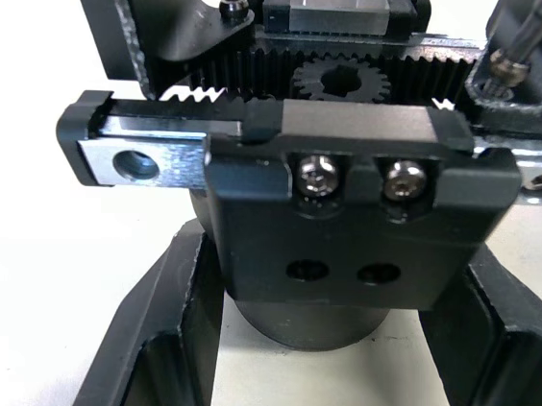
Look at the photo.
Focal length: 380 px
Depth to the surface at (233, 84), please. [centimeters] 6.6 cm
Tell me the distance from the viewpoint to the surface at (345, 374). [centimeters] 8.9 cm
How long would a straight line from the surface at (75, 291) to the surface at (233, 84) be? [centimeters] 7.2 cm
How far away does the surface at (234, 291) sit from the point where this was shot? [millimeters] 62 mm
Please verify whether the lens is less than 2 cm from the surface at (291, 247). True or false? False
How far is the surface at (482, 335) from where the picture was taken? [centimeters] 5.9 cm
